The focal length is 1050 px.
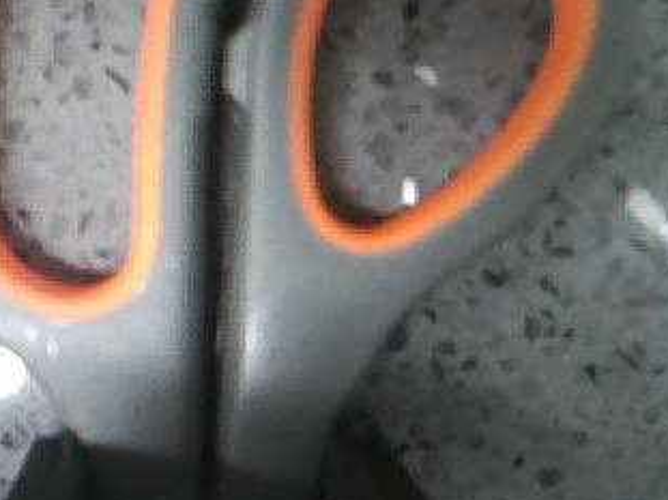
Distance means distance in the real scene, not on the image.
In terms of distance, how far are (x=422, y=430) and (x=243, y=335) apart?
0.094 feet

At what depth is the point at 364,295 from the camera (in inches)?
4.38

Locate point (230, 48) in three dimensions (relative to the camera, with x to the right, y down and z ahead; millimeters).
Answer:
(-11, -22, 115)

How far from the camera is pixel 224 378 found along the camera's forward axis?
11.1 centimetres

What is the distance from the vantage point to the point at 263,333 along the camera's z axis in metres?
0.110

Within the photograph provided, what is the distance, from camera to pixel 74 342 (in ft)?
0.349

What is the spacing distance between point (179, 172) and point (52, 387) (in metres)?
0.027

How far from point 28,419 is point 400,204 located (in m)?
0.050

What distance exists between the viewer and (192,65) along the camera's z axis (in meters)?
0.114

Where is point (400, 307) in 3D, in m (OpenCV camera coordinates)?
(0.007, 0.006, 0.112)

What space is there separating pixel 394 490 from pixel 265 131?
0.039 meters

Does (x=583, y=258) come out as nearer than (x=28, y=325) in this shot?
No

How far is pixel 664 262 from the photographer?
12.9 cm

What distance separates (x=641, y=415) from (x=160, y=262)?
0.061 metres

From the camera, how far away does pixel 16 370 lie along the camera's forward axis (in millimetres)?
120

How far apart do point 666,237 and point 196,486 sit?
2.46 inches

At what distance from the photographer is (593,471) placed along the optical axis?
0.131 metres

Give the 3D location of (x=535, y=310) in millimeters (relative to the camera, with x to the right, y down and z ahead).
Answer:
(23, 7, 128)

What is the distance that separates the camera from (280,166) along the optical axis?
0.112 metres
